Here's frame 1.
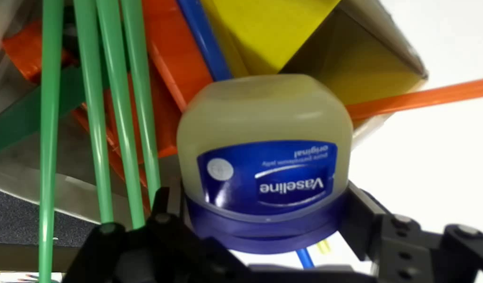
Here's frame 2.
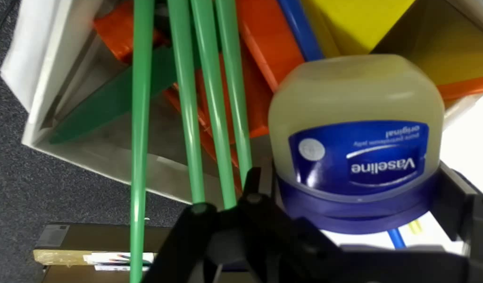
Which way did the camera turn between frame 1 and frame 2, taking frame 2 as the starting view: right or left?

Right

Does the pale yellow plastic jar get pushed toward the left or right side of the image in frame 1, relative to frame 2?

Left

